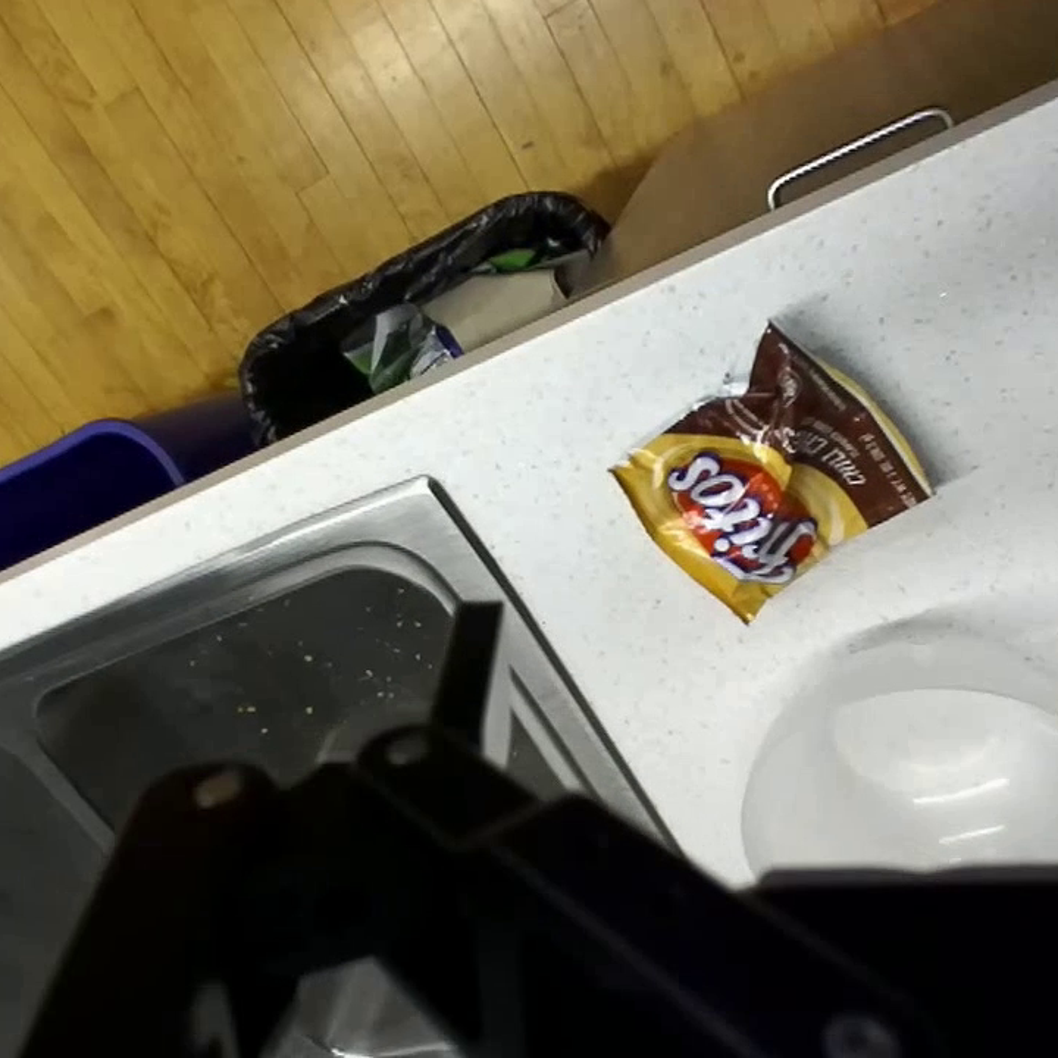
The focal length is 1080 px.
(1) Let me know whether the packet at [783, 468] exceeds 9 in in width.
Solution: no
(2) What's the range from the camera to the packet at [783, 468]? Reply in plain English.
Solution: The depth of the packet at [783, 468] is 0.519 m.
